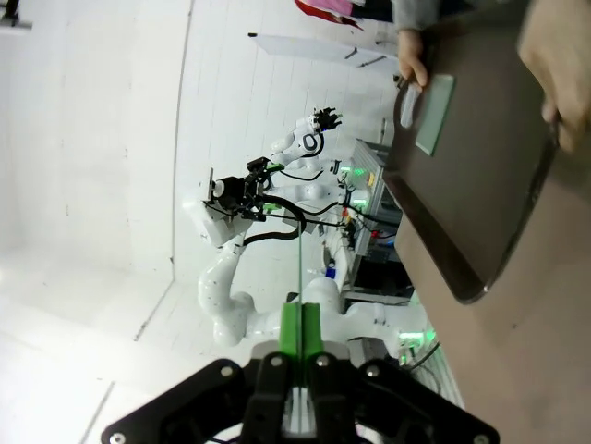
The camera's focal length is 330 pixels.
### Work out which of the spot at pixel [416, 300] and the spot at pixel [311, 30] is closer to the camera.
the spot at pixel [416, 300]

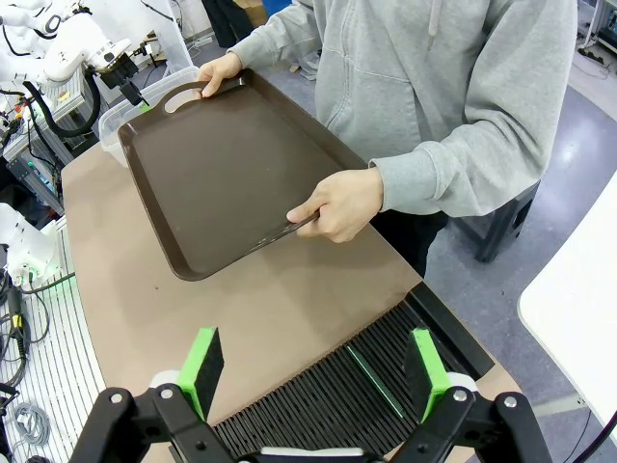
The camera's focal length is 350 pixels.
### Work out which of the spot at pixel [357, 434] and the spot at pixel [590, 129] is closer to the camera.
the spot at pixel [357, 434]

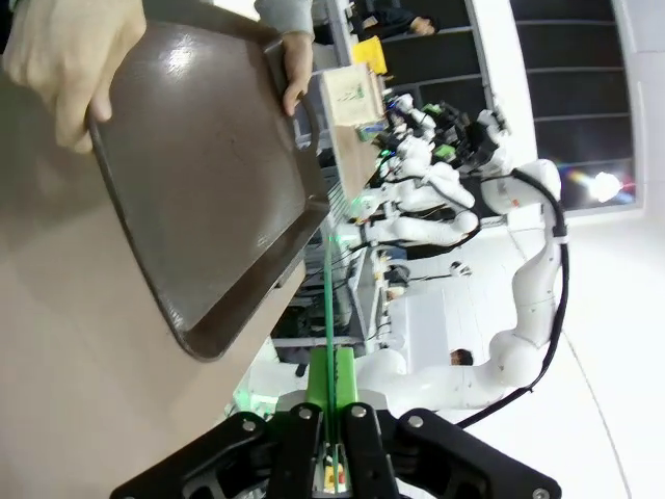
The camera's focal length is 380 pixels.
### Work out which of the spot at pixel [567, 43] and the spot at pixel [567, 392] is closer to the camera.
the spot at pixel [567, 392]

